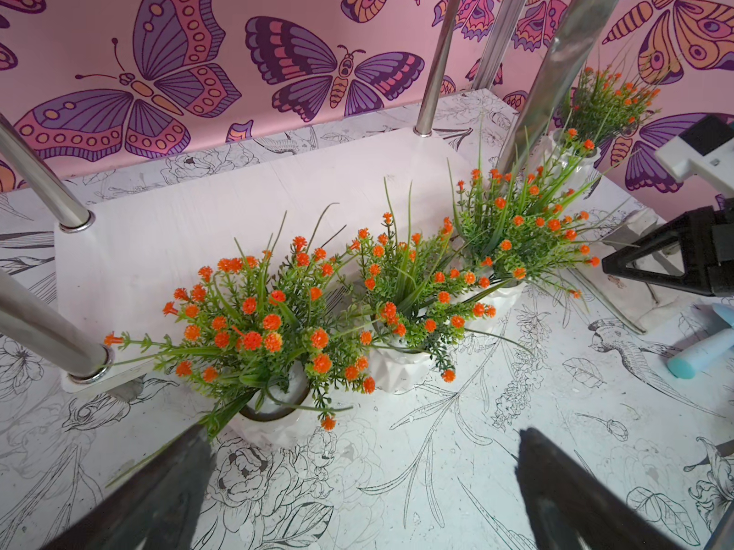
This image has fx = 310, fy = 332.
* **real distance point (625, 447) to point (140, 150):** 747 millimetres
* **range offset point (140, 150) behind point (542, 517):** 406 millimetres
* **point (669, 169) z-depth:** 293 millimetres
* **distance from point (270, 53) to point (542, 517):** 612 millimetres
